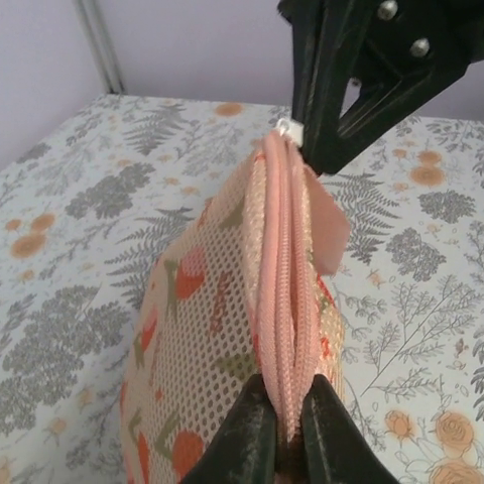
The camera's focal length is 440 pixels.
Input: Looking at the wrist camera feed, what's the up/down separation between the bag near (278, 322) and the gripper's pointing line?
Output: up: 21 mm
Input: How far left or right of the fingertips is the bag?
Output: left: 2 mm
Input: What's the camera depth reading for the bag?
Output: roughly 85 mm
